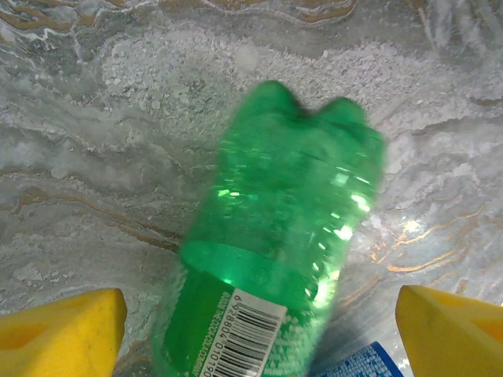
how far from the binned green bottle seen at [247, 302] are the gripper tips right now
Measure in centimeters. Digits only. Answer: 0.6
